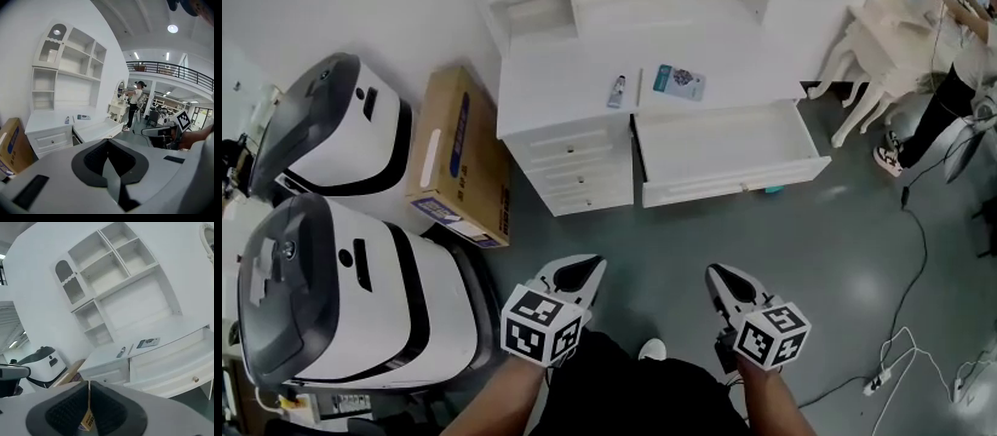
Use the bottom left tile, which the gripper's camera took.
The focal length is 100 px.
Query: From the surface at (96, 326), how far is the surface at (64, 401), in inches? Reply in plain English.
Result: Measured in 3D, the distance from the surface at (96, 326) to the surface at (64, 401) is 37.3 in.
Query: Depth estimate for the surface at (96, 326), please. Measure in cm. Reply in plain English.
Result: From the lens, the surface at (96, 326) is about 99.9 cm away.
